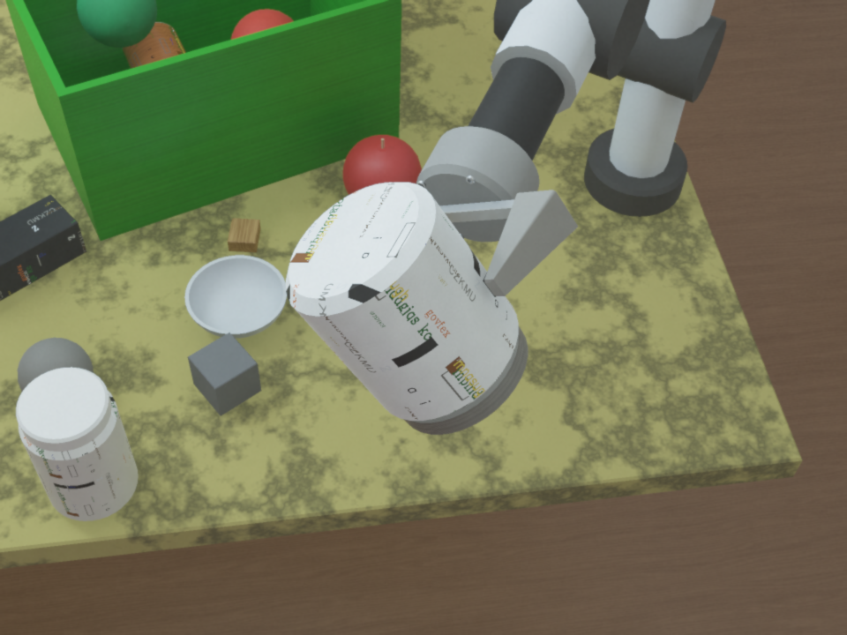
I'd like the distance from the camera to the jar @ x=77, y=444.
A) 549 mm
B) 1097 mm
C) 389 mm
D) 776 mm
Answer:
D)
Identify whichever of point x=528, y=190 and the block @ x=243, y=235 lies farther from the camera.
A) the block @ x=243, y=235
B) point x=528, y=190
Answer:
A)
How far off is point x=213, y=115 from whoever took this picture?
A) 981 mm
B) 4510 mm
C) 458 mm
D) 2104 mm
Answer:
A)
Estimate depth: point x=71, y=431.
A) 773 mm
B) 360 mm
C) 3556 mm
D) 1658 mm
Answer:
A)
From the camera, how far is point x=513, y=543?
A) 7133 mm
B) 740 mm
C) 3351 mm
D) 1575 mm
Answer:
D)
